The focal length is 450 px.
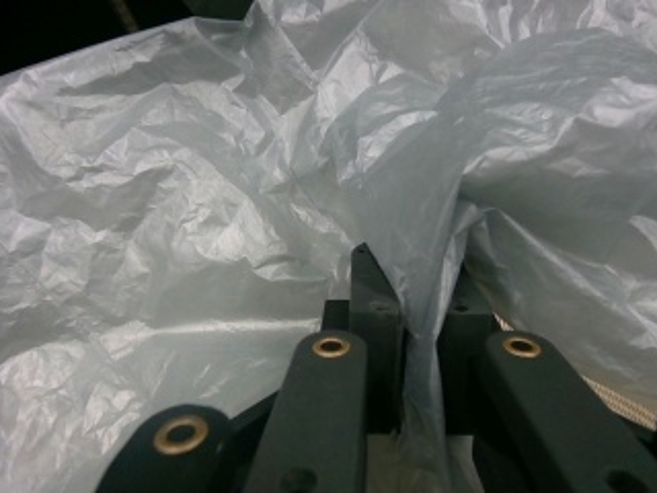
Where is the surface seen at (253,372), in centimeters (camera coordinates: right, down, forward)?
(-2.6, 4.4, 15.9)

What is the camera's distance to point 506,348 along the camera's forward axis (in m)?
0.074

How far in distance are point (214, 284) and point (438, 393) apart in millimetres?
108

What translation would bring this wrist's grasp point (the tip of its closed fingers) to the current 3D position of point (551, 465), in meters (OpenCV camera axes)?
(0.010, 0.020, -0.059)

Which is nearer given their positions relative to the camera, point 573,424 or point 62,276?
point 573,424

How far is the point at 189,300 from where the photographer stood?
169 millimetres

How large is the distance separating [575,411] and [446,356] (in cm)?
2.7

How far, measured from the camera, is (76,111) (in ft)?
0.641

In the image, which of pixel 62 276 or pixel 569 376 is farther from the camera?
pixel 62 276

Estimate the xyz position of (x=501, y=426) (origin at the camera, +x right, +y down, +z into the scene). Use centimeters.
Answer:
(2.7, 2.8, 6.7)

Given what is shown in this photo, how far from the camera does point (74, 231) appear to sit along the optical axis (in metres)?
0.184

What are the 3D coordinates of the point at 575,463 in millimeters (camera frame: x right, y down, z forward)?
(29, 26, 51)

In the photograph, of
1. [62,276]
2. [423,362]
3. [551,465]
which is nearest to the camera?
[551,465]

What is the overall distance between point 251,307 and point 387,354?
0.095 metres

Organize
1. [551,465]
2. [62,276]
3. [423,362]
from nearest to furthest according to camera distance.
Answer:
1. [551,465]
2. [423,362]
3. [62,276]

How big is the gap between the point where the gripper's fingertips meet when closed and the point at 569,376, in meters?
0.052

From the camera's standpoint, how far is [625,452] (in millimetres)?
51

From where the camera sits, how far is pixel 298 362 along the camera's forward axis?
0.239 ft

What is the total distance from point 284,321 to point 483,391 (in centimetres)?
10.6

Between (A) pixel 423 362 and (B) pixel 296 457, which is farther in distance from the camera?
(A) pixel 423 362

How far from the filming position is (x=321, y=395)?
0.214 ft

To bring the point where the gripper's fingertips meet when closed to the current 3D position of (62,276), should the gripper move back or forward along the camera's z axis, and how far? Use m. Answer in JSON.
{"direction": "forward", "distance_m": 0.068}

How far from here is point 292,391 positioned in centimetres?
6.6

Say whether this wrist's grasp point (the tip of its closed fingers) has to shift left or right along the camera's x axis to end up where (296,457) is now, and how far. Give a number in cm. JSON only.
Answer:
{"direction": "left", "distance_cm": 2.1}

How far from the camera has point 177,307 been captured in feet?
0.555

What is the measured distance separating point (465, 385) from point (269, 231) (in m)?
0.104
